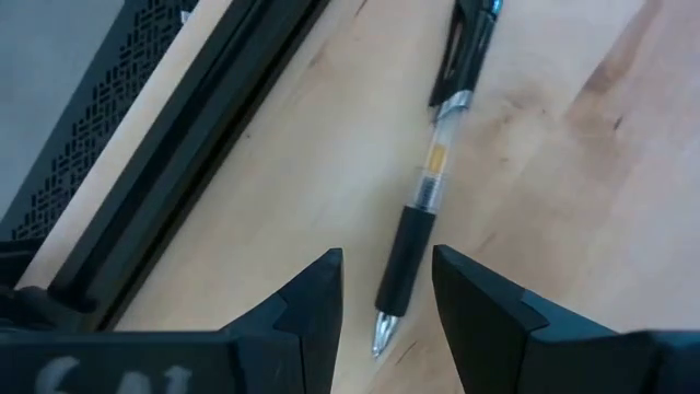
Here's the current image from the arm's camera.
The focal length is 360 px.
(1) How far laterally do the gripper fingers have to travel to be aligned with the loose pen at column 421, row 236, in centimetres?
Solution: Right: 1.2 cm
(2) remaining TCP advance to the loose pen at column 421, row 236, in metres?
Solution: 0.009 m
